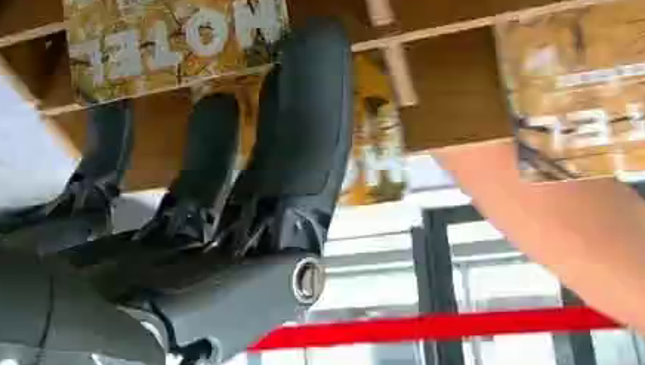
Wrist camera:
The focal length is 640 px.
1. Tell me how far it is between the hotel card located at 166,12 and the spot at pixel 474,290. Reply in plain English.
About 100.3 inches, straight-line.
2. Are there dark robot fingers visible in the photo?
Yes, there are.
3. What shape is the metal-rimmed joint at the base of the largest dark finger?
Round
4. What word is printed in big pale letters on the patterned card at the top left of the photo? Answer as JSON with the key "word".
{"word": "HOTEL"}
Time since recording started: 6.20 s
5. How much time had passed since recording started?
6.20 s
